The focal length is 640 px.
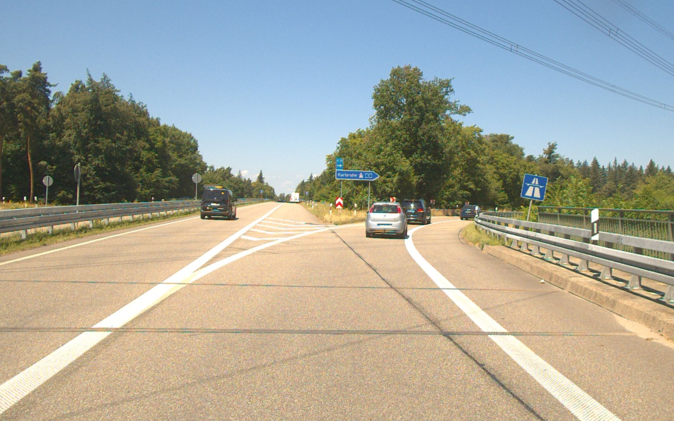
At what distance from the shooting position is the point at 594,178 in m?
19.7

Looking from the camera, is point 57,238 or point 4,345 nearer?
point 4,345

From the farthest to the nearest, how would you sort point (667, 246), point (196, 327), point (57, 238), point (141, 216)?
point (141, 216) → point (57, 238) → point (667, 246) → point (196, 327)

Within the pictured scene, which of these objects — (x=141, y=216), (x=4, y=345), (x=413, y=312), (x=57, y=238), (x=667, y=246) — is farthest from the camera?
(x=141, y=216)

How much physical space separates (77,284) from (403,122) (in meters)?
66.0

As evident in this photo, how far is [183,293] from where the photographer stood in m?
9.98

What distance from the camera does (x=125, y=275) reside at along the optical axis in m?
12.2

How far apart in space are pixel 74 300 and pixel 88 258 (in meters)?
6.11

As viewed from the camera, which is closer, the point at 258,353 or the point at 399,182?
the point at 258,353

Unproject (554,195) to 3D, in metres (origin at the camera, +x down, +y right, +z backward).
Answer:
(-0.49, 7.24, -21.02)

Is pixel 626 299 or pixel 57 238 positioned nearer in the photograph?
pixel 626 299

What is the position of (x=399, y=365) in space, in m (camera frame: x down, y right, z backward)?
(1.39, 0.59, -5.99)

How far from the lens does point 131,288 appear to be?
10517 millimetres

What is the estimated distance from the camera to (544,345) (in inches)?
273

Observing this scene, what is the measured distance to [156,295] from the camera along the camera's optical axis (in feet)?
32.2

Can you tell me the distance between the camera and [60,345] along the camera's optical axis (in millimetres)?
6526

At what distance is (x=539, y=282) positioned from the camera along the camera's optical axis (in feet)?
41.0

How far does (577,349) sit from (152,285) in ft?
22.9

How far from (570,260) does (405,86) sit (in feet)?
199

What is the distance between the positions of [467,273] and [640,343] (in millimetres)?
6740

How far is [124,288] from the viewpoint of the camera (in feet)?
34.5

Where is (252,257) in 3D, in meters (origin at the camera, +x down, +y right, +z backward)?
(1.13, -2.13, -16.03)

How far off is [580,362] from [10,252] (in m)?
13.8
